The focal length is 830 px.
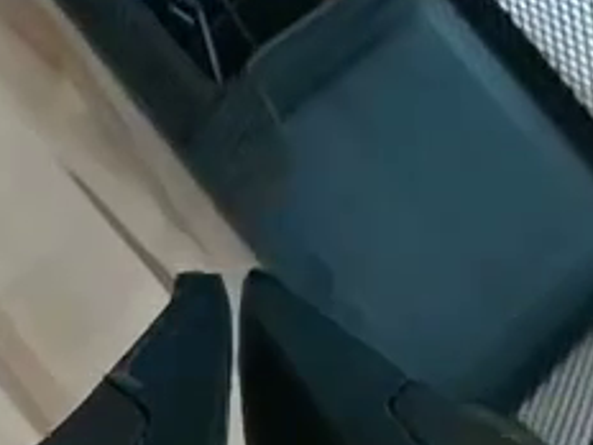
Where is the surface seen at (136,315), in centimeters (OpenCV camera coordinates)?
(-3.9, 2.2, 19.7)

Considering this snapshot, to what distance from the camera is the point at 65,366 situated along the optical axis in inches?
7.39

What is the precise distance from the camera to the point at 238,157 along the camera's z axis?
21.5 centimetres

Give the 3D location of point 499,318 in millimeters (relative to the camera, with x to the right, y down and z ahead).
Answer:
(53, 25, 232)

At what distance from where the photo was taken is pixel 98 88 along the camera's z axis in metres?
0.207

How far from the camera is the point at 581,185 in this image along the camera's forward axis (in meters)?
0.253

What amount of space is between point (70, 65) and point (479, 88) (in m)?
0.117

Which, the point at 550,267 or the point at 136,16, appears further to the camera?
the point at 550,267

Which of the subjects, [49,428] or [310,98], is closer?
[49,428]

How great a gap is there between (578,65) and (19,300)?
16.5cm

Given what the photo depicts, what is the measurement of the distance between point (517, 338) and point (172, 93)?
0.113 metres

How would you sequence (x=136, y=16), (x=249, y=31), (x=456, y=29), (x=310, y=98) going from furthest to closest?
(x=456, y=29) > (x=310, y=98) > (x=249, y=31) > (x=136, y=16)

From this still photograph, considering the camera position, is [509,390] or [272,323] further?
[509,390]

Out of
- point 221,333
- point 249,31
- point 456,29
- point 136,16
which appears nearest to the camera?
point 221,333

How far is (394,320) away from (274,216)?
0.041 meters

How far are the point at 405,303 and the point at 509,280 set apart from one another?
3.3 centimetres

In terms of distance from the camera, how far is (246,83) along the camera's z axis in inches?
6.83

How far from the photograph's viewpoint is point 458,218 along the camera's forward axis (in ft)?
0.771

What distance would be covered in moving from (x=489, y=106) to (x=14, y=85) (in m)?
0.134

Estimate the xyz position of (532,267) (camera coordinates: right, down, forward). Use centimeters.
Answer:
(6.3, 1.2, 24.0)

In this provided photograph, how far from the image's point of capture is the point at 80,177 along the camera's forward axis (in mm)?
200

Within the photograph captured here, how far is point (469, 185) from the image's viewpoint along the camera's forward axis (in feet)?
0.784

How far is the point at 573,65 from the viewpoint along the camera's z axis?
245 mm
